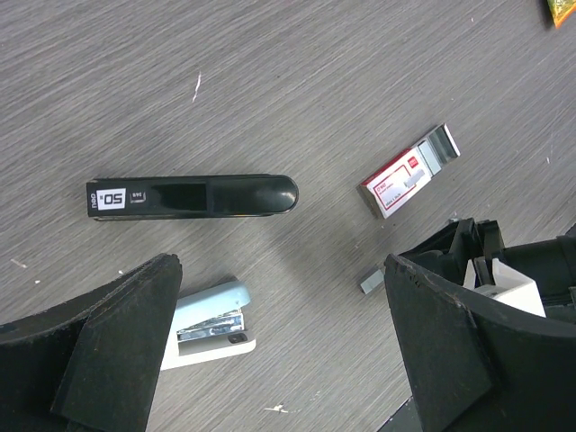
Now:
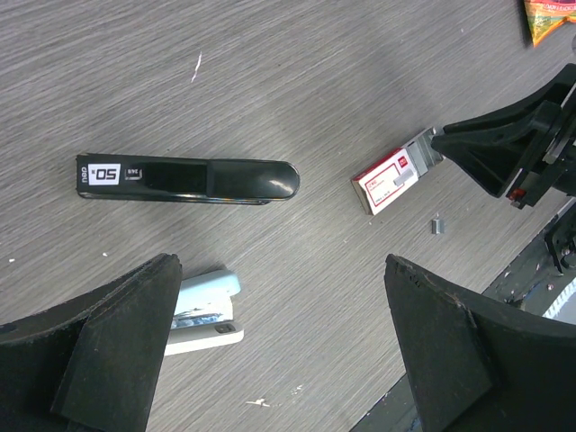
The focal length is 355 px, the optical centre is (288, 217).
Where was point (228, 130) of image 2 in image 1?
[231, 145]
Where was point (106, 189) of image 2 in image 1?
[115, 212]
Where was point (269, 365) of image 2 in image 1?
[285, 372]
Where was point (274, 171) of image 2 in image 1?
[272, 185]
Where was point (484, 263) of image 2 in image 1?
hidden
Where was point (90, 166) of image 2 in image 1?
[98, 192]
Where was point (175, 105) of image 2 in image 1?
[178, 126]
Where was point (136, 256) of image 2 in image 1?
hidden
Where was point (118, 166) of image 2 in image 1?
[123, 190]
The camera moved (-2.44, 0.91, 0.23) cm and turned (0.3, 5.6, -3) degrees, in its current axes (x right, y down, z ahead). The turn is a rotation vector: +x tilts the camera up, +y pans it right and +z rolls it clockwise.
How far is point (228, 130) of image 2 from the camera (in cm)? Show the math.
In image 1: (231, 145)
Lens distortion: small
Without the rotation = (231, 145) rotated by (-0.3, -5.6, 3) degrees = (199, 142)
Parallax in x = 199 - 228 = -29 px
Pixels from centre = 199 - 288 = -89 px
Depth = (focal length * move right - pixels from centre * move ahead) / parallax = (355 * (-2.44) - (-89) * 0.23) / (-29) = (-866.2 - (-20.47)) / (-29) = -845.73 / (-29) = 29.2 cm
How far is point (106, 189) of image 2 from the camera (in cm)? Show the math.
In image 1: (115, 212)
Lens distortion: small
Without the rotation = (115, 212) rotated by (-0.3, -5.6, 3) degrees = (70, 203)
Parallax in x = 70 - 106 = -36 px
Pixels from centre = 70 - 288 = -218 px
Depth = (focal length * move right - pixels from centre * move ahead) / parallax = (355 * (-2.44) - (-218) * 0.23) / (-36) = (-866.2 - (-50.14)) / (-36) = -816.06 / (-36) = 22.7 cm
